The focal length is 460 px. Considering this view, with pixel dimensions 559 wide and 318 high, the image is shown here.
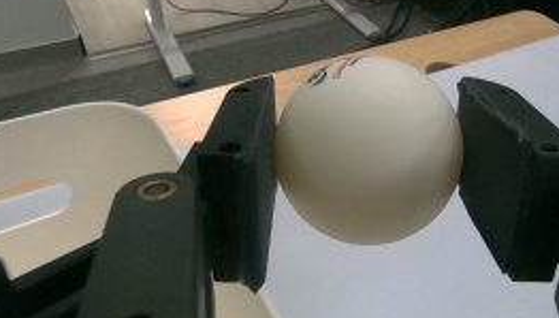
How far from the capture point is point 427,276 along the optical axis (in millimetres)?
323

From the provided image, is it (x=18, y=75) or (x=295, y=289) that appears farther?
(x=18, y=75)

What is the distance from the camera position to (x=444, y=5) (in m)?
1.891

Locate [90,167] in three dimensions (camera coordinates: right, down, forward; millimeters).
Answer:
(-95, 4, 250)

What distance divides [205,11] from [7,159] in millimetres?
1999

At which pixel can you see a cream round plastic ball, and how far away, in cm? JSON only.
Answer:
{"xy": [370, 150], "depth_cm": 9.7}

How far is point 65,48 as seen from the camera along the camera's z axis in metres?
1.796

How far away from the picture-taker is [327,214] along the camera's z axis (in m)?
0.103

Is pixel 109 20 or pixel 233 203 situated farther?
pixel 109 20

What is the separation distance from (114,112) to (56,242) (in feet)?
0.289

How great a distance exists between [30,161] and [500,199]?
0.720 ft

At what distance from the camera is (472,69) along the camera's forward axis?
52.1 centimetres

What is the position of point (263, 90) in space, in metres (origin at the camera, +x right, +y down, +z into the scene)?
(-0.003, -0.016, 0.108)

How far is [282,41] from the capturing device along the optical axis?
76.23 inches

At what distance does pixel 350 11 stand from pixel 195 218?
2.161m

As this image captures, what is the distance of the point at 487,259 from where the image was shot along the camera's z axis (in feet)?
1.091

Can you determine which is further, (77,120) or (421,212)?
(77,120)

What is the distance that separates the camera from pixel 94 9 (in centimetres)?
209.5
